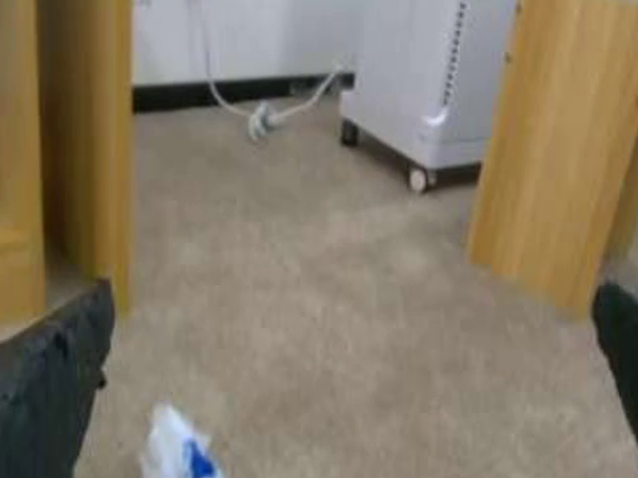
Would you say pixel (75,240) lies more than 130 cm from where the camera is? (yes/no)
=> no
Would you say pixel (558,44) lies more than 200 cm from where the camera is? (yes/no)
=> no
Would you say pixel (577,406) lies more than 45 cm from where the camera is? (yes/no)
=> yes
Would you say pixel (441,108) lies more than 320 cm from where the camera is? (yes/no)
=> no
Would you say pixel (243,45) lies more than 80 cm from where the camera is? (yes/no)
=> yes
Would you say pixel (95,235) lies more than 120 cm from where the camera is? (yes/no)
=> no
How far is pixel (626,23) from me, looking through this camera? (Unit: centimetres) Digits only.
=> 97.3
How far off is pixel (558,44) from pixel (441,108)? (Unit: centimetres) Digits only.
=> 37.2
